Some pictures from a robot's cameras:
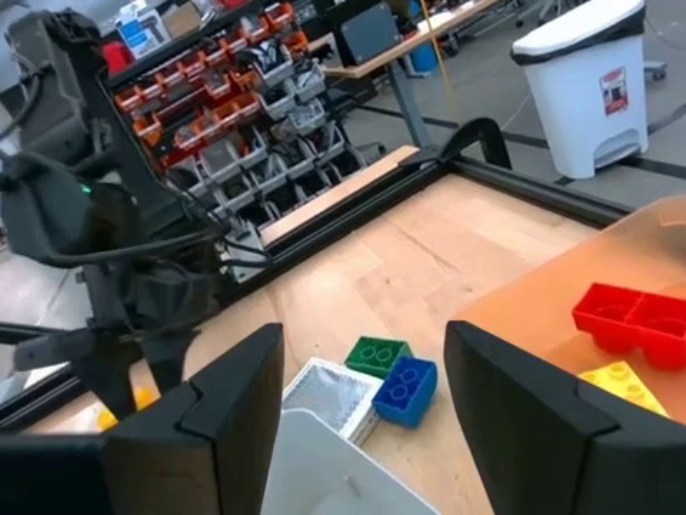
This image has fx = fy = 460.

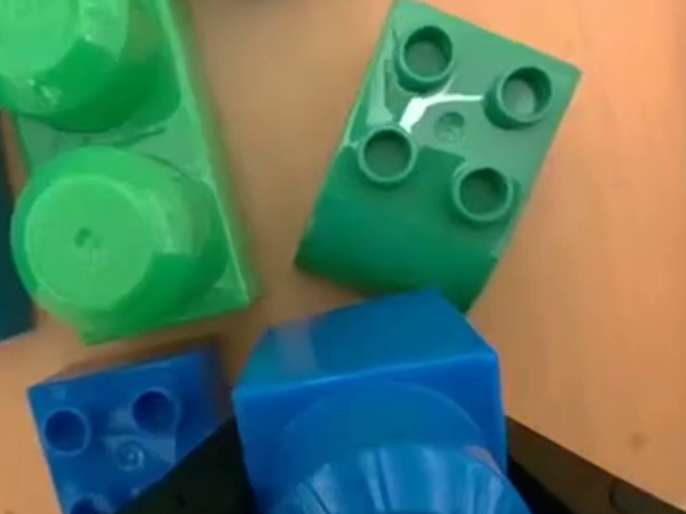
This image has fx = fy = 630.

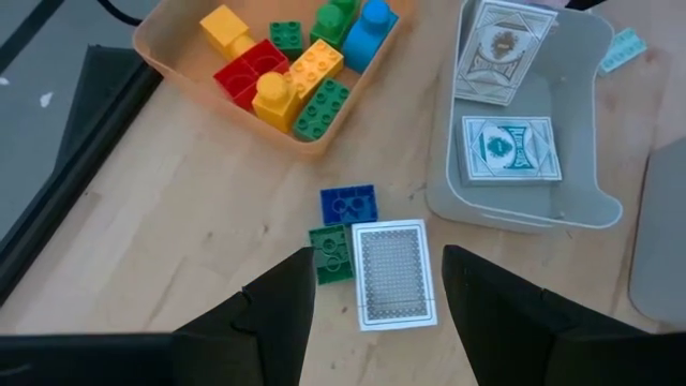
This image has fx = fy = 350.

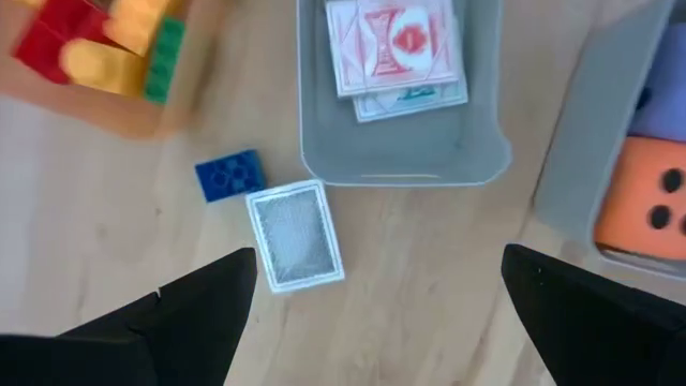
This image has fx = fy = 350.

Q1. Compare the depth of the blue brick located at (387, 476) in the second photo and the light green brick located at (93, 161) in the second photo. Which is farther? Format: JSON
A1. {"answer": "light green brick"}

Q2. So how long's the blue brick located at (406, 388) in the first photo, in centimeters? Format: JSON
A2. {"answer_cm": 5.4}

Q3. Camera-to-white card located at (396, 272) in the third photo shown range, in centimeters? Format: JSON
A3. {"answer_cm": 30.0}

